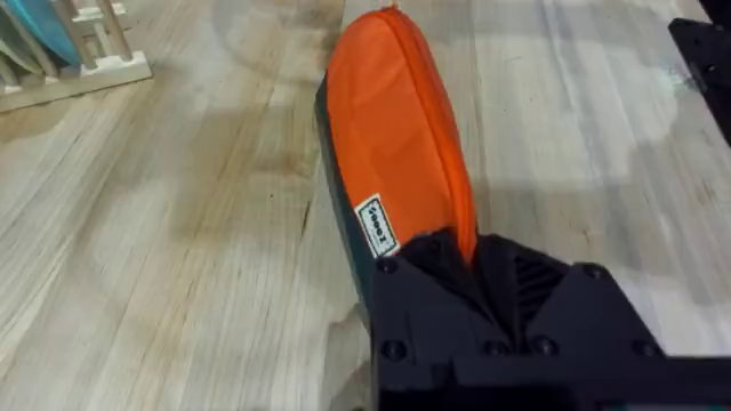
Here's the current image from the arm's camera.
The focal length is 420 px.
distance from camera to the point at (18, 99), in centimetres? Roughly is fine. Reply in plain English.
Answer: Relative to the camera, the point at (18, 99) sits at a depth of 30 cm.
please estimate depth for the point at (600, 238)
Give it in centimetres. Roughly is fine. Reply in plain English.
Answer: Measured from the camera, the point at (600, 238) is 32 cm away.
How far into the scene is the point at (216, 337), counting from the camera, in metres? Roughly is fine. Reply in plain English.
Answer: The point at (216, 337) lies at roughly 0.24 m from the camera.
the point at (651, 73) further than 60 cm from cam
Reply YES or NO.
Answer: NO
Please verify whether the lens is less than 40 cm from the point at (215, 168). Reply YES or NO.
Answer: YES
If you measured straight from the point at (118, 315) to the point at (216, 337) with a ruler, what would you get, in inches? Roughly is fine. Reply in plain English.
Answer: Measured in 3D, the distance from the point at (118, 315) to the point at (216, 337) is 2 in.
